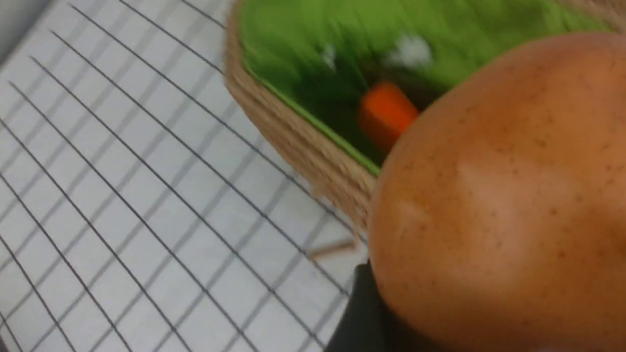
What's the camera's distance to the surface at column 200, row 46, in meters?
0.526
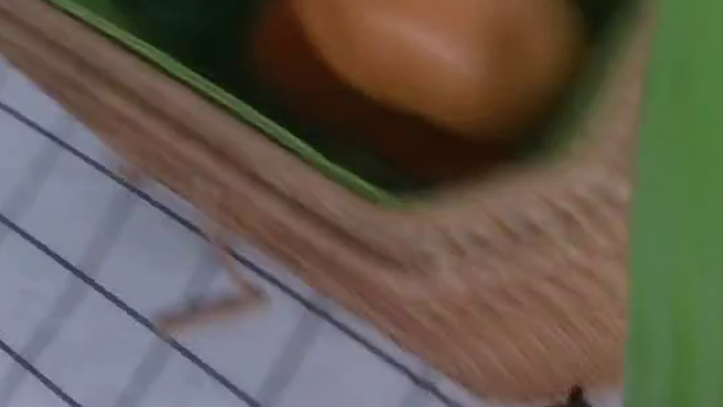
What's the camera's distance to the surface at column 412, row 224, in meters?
0.324
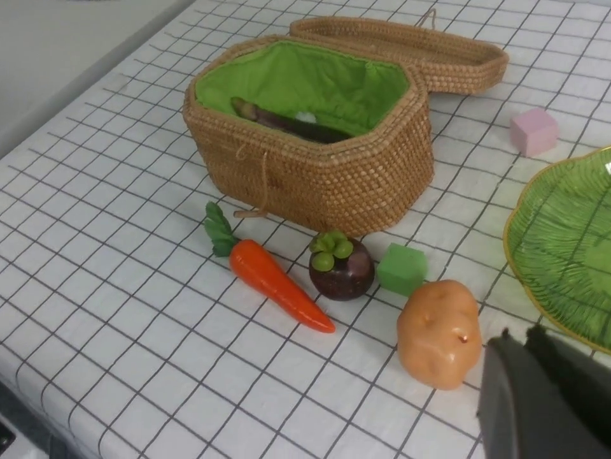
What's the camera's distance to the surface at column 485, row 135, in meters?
0.687
